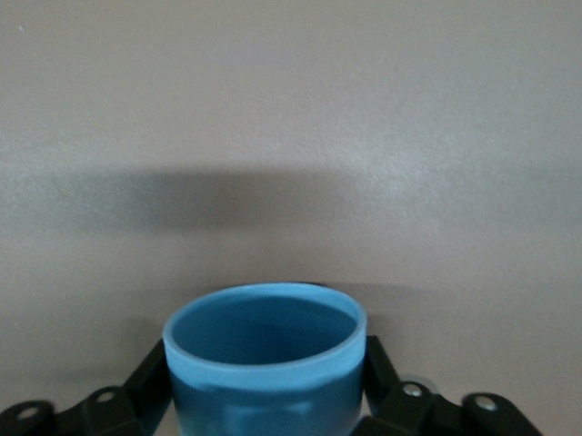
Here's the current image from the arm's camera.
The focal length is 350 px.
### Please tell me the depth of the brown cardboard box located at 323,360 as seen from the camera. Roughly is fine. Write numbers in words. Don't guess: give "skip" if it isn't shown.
skip

### Judge whether the cup located at 263,358 lies more than 250 millimetres away from the camera. (Y/N)
Don't guess: give "skip" if it isn't shown.
N

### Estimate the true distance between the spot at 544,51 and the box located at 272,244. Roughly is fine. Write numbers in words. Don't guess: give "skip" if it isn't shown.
skip

### dist the spot at 265,380 to the spot at 302,394? Roughly is fine. Write numbers in words.
thirteen millimetres

